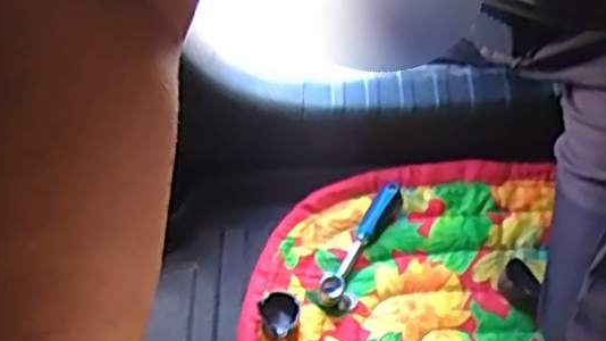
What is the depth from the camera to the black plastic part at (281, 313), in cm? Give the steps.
Edge pixels: (278, 291), (278, 340)
Actual span parallel to the image plane ~ 4.2 cm
Span in the image = 340 - 291 = 49 px
Focal length ~ 760 px
Depth = focal length * actual span / span in the image = 760 * 4.2 / 49 = 65.1 cm
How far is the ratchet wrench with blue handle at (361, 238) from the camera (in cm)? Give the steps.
Edge pixels: (394, 182), (323, 305)
Actual span parallel to the image plane ~ 12.7 cm
Span in the image = sqrt((394 - 323)**2 + (305 - 182)**2) = 142 px
Depth = focal length * actual span / span in the image = 760 * 12.7 / 142 = 68.0 cm
